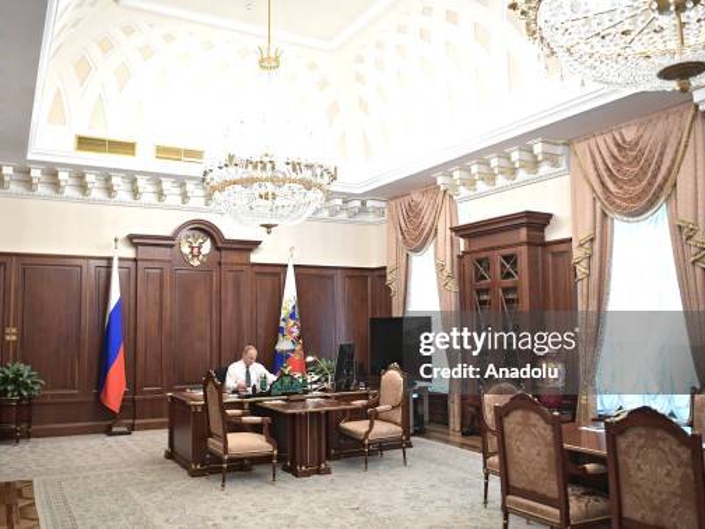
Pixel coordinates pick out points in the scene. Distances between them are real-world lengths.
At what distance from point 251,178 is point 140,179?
136 inches

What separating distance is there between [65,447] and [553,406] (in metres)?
5.67

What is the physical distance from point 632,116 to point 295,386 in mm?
4419

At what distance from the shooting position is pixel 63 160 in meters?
8.21

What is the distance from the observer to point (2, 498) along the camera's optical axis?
532cm

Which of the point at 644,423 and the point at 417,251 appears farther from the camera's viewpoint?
the point at 417,251

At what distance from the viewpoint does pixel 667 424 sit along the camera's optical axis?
3265mm

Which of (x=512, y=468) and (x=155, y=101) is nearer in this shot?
(x=512, y=468)

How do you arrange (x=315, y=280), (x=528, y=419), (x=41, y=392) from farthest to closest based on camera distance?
(x=315, y=280) → (x=41, y=392) → (x=528, y=419)

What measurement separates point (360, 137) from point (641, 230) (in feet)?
14.9

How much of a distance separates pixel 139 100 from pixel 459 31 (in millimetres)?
4341

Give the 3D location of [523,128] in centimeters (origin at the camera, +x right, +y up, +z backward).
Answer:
(183, 146, -707)

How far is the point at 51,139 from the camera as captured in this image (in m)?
8.28

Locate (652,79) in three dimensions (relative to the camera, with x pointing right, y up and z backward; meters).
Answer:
(1.68, 1.04, -3.74)

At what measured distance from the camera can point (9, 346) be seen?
8.42m

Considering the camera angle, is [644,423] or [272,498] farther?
[272,498]

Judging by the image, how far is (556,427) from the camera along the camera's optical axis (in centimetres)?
382

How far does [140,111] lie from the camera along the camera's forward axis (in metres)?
8.90

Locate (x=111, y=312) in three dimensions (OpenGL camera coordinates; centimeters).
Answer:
(-326, -65, -870)

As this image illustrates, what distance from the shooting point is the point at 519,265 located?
7727 mm

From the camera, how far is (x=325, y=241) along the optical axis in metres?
11.0

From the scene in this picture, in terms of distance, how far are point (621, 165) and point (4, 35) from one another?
575cm

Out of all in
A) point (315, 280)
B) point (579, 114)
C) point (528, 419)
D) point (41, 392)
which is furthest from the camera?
point (315, 280)
